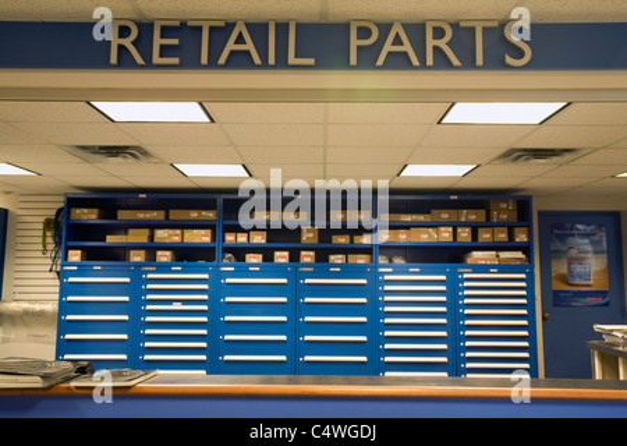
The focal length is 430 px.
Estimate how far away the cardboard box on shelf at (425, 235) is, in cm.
473.0
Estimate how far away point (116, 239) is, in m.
4.738
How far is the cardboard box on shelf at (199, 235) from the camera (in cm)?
471.9
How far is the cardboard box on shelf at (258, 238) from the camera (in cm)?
473.0
